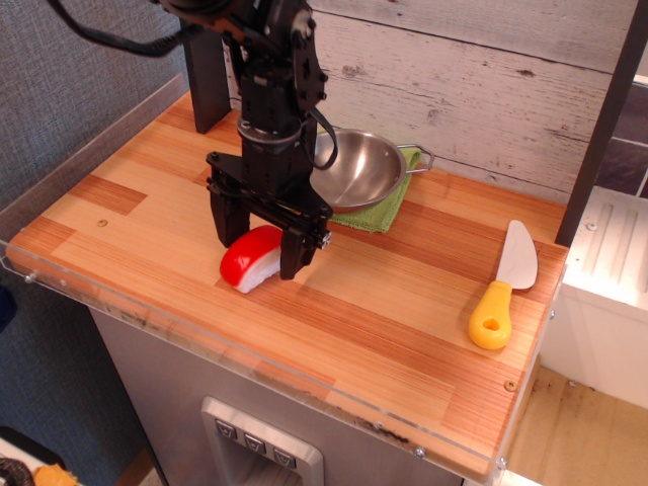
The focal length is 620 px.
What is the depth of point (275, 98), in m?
0.354
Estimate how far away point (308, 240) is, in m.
0.407
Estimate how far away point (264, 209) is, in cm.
42.0
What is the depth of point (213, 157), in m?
0.425
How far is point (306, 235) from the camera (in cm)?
40.1
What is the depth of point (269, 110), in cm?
36.1
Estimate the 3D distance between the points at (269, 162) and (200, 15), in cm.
12.8
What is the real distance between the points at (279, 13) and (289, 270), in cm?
17.8
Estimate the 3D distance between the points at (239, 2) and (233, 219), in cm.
20.6
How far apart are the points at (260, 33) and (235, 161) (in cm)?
13.5
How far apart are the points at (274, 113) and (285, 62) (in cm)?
3.4
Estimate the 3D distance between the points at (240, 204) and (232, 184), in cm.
1.5
